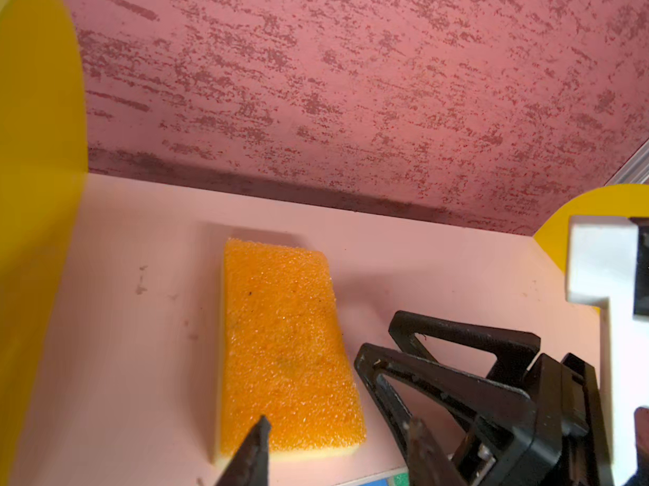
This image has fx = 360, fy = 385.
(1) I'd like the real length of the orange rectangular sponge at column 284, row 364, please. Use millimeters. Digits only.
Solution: 113
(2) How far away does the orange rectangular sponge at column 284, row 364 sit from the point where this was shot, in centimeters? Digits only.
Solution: 17.9
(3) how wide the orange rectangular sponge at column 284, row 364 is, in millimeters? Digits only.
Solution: 65
